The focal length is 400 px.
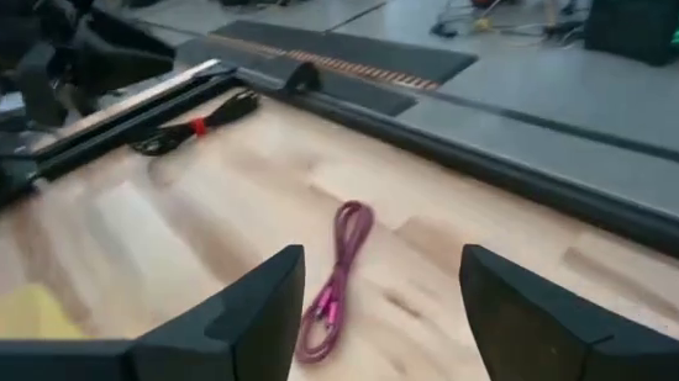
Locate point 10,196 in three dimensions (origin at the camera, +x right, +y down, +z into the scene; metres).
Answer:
(-0.410, 0.008, 0.500)

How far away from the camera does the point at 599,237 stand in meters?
0.294

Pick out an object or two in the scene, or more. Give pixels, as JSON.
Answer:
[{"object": "cable", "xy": [342, 271]}]

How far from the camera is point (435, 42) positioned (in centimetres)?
285.5

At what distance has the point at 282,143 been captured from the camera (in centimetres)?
49.3

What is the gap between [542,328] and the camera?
0.068m

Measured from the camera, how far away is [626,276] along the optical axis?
26.5 centimetres

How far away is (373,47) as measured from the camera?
2.994 metres

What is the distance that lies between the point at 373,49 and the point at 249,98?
8.416 ft

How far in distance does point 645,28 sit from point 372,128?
2356mm

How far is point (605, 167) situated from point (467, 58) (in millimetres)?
1266

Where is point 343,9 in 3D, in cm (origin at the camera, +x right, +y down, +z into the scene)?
(4.3, -175.9, 388.9)

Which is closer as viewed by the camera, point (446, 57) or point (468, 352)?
point (468, 352)

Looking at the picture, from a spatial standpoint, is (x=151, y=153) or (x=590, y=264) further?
(x=151, y=153)

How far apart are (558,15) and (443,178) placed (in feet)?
9.761

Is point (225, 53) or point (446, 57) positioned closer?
point (446, 57)

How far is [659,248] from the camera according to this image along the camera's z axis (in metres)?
0.273

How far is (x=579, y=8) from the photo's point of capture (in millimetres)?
2713
